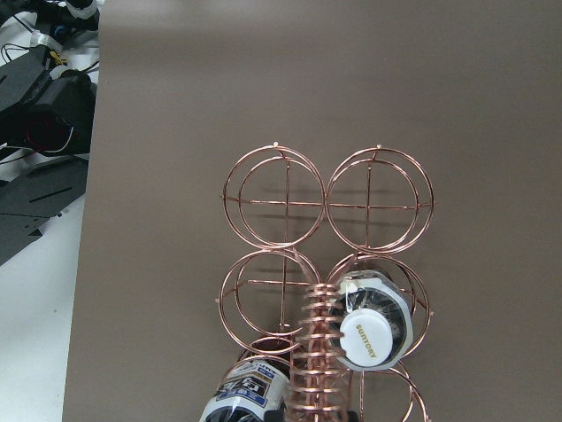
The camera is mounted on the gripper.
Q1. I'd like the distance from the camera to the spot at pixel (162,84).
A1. 49.8 cm

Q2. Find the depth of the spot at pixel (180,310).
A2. 47.7 cm

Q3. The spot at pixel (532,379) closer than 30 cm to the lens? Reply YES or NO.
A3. NO

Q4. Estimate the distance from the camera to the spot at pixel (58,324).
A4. 58.3 cm

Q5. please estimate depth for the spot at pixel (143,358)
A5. 47.6 cm

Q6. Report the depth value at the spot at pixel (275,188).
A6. 47.8 cm

